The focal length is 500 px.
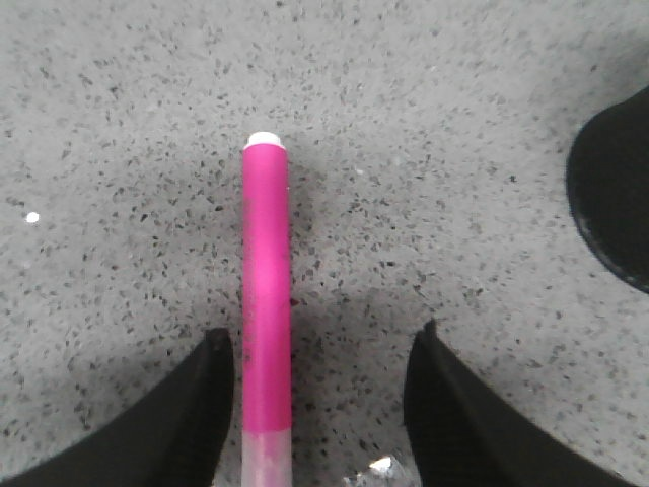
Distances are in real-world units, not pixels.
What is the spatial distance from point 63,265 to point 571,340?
0.588 feet

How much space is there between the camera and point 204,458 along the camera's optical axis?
0.088 meters

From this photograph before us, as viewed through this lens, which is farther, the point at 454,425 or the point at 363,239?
the point at 363,239

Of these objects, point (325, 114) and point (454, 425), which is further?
point (325, 114)

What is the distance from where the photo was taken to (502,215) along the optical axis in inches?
7.52

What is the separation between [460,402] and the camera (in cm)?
8.3

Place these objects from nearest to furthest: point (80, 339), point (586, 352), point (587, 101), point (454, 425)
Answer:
point (454, 425) < point (80, 339) < point (586, 352) < point (587, 101)

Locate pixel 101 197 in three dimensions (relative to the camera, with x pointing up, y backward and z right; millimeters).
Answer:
(9, -173, -77)

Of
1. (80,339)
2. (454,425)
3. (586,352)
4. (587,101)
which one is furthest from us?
(587,101)

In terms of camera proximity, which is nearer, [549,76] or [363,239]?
[363,239]

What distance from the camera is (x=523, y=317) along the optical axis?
7.20 inches

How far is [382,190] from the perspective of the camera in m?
0.187

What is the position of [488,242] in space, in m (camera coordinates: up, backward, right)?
(-0.007, -0.188, 0.061)

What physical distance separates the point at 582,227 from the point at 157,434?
174mm

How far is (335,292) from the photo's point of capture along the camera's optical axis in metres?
0.177

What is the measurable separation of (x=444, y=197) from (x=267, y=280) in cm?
7.5

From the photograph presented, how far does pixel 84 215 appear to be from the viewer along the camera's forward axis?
17.1 centimetres

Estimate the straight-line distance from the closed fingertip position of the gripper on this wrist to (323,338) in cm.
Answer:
5.7

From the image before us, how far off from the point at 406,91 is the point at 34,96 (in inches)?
5.35

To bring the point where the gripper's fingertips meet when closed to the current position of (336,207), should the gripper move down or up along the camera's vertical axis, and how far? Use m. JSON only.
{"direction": "up", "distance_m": 0.039}

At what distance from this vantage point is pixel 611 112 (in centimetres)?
19.4

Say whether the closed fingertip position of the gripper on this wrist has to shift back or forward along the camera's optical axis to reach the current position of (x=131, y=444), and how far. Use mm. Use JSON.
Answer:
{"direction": "back", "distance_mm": 48}

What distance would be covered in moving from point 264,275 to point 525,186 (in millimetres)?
108

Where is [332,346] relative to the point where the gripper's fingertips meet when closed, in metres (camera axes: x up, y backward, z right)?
(-0.009, -0.056, 0.003)

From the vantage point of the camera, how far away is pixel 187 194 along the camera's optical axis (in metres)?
0.177

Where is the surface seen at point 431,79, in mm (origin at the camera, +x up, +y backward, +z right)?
(57, -200, 42)

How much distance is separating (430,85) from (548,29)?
60 millimetres
